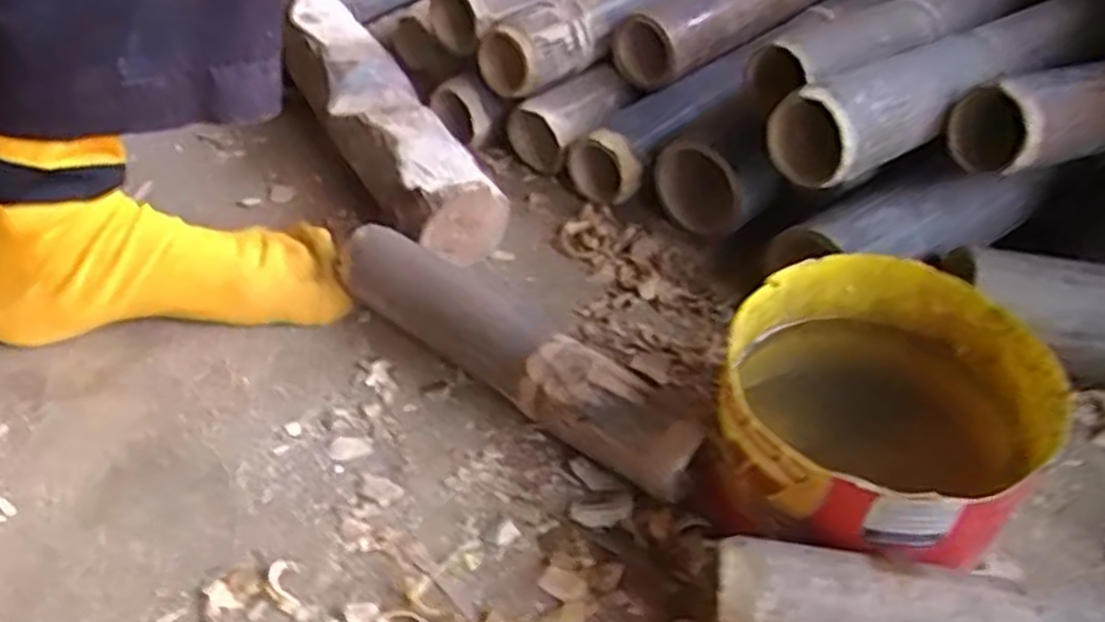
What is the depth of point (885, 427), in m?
0.371
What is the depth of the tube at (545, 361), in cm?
49.6
